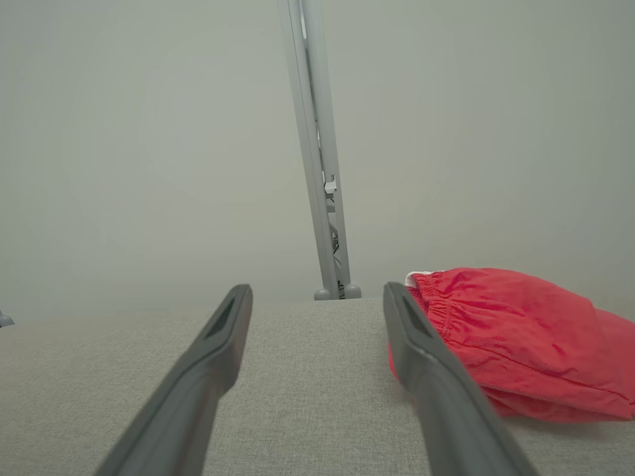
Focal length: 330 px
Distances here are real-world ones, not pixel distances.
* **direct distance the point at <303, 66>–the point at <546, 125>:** 46.1 centimetres
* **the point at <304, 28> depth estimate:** 61.8 centimetres
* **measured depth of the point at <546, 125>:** 60.8 centimetres
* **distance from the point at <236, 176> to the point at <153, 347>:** 41.4 centimetres
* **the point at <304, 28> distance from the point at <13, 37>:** 59.8 centimetres
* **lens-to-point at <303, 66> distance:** 63.2 centimetres
